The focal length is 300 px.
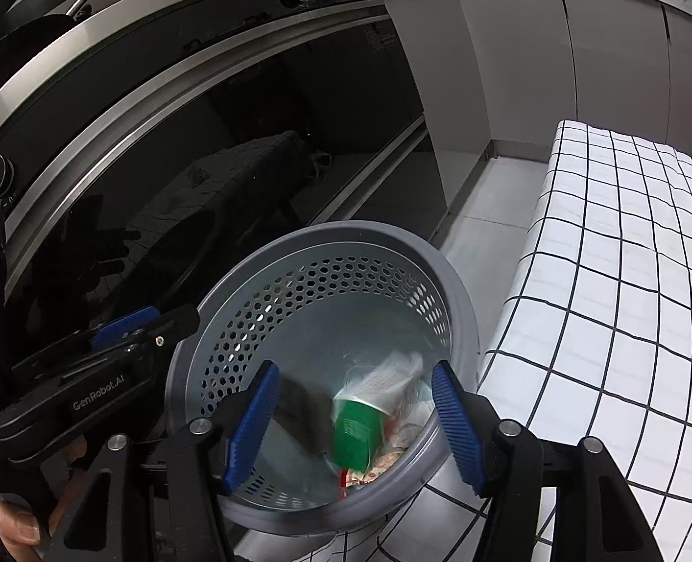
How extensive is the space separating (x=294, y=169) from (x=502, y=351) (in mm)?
345

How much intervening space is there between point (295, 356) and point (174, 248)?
199mm

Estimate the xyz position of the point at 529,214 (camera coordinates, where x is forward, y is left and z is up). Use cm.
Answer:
(79.4, -56.3, 21.5)

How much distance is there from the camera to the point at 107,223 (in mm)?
234

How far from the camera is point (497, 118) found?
897mm

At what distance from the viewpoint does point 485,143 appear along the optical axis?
3.102 ft

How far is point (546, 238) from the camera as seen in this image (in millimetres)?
208

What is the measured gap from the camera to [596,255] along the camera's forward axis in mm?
178

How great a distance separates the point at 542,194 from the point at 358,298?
0.762 feet

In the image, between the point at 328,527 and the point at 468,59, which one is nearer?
the point at 328,527

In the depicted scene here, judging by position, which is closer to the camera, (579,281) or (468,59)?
(579,281)

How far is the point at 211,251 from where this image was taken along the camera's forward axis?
1.117 feet

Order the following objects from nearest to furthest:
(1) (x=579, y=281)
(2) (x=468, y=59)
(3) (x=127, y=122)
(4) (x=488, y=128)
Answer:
(1) (x=579, y=281) → (3) (x=127, y=122) → (2) (x=468, y=59) → (4) (x=488, y=128)

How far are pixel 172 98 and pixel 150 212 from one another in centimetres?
12.9

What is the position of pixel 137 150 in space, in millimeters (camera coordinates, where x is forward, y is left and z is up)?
(233, 213, 137)

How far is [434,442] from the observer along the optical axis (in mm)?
132

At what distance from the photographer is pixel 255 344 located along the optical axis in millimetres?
334
